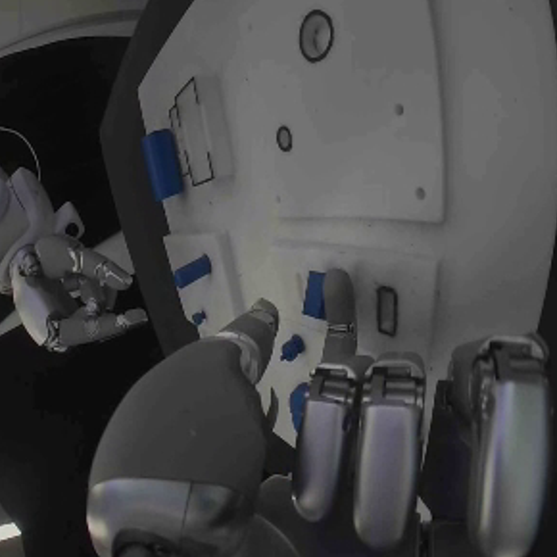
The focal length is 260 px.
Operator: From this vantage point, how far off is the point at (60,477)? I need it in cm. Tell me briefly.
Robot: The point at (60,477) is at a depth of 84 cm.
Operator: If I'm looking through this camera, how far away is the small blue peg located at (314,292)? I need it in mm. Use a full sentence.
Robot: Relative to the camera, the small blue peg located at (314,292) sits at a depth of 141 mm.
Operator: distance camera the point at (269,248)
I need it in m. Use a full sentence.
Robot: Seen from the camera, the point at (269,248) lies at a depth of 0.20 m.
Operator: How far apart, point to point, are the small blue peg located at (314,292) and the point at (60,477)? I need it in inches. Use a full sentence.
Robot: As the crow flies, the small blue peg located at (314,292) to the point at (60,477) is 59 in.
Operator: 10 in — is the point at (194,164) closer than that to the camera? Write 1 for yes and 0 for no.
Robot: 1
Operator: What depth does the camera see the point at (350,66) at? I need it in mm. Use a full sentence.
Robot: Relative to the camera, the point at (350,66) sits at a depth of 104 mm.
